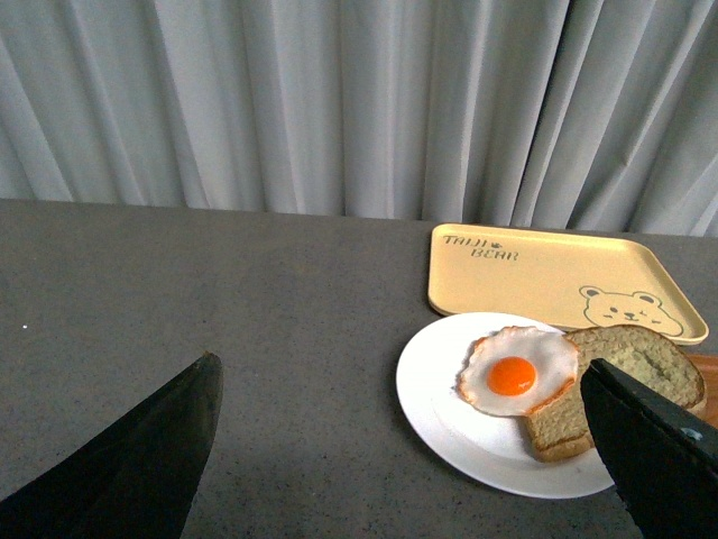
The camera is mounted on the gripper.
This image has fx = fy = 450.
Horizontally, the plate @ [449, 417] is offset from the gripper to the right.
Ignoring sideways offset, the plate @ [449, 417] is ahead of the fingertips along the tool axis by 19.3 cm.
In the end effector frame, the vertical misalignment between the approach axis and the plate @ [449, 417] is 22.6 cm down.
